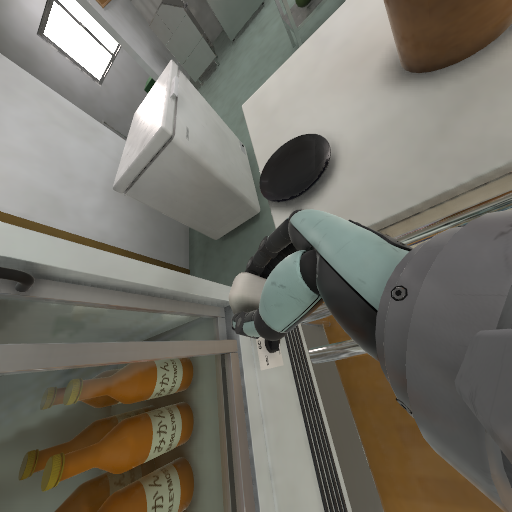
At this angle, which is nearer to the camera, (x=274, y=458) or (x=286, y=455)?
(x=274, y=458)

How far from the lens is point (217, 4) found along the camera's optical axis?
2.86 m

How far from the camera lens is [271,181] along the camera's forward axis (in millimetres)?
463

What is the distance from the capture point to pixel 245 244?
153.2 cm

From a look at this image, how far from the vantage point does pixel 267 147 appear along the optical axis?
0.52m

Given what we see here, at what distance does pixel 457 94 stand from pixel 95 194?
1937mm

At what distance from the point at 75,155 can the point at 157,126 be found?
105.1cm

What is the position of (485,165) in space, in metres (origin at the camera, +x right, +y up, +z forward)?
(0.291, 0.115, 0.243)

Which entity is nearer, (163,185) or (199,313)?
(199,313)

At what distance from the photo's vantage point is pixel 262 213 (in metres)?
1.53

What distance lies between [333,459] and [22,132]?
227.4 centimetres

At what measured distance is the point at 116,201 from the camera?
1.57m

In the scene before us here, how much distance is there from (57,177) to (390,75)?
1.87 metres

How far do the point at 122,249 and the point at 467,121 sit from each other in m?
1.75

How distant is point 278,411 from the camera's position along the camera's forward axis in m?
0.38

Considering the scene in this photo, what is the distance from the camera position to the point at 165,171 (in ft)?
3.52

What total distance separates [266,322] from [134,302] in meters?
0.25

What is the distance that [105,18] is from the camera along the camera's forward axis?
256.2 centimetres

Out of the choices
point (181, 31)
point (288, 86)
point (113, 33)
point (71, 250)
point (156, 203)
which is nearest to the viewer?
point (71, 250)

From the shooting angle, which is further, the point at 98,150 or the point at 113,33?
the point at 113,33

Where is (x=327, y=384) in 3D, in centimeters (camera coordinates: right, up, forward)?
(29.4, -52.9, 78.7)

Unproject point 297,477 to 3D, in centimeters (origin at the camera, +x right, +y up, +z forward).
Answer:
(7.4, -39.7, 34.3)

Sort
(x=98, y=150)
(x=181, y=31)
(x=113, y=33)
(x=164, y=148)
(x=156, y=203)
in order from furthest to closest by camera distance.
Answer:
(x=181, y=31)
(x=113, y=33)
(x=98, y=150)
(x=156, y=203)
(x=164, y=148)
